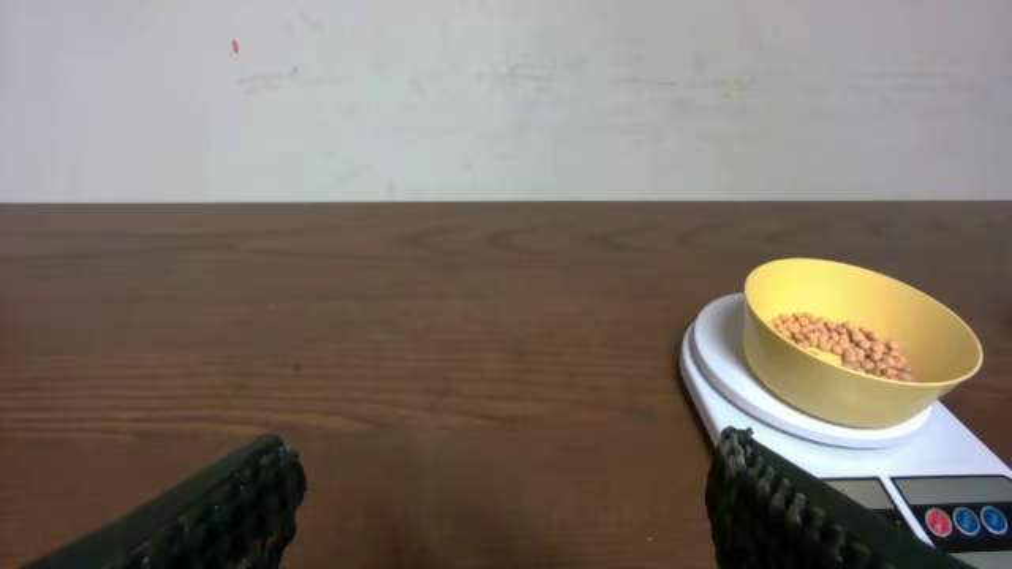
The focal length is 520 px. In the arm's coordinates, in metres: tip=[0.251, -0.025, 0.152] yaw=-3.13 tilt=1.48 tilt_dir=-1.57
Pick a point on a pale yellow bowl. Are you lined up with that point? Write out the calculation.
Pale yellow bowl: pixel (838, 397)
Where the gripper would land, going straight down: below the picture
Gap right in the picture ≈ 0.176 m
Gap up in the picture ≈ 0.132 m
Picture right, in the arm's axes = (cos(yaw), sin(yaw)) = (cos(-3.13), sin(-3.13)) = (-1.000, -0.012)
Picture up, in the arm's axes = (-sin(yaw), cos(yaw)) = (0.012, -1.000)
Move = gap right × picture right + gap up × picture up = 0.176 × (-1.000, -0.012) + 0.132 × (0.012, -1.000) = (-0.174, -0.134) m
Goal = tip + move = (0.251, -0.025) + (-0.174, -0.134) = (0.077, -0.159) m
Distance to move = √((-0.174)² + (-0.134)²) = 0.220 m
Lined up (within 0.02 m)? 0.220 ≥ 0.02, so no
